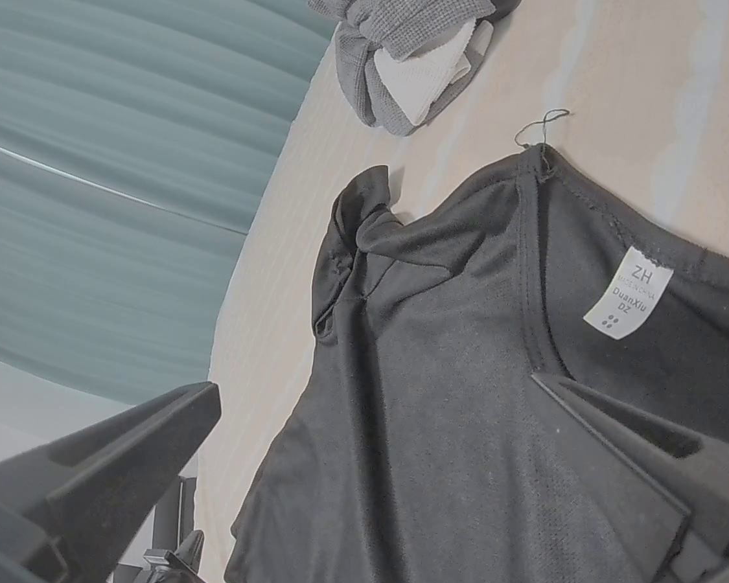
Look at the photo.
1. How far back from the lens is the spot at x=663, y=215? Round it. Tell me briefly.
About 0.10 metres.
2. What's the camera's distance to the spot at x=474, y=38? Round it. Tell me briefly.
Maybe 0.19 metres.
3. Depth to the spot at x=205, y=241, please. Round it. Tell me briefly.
Around 1.62 metres.
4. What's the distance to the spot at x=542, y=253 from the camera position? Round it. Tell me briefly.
That's 0.13 metres.
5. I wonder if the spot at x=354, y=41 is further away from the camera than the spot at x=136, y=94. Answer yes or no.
no
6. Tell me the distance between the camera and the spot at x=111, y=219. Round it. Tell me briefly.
That's 1.41 metres.
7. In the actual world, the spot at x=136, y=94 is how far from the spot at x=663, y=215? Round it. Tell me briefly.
~1.68 metres
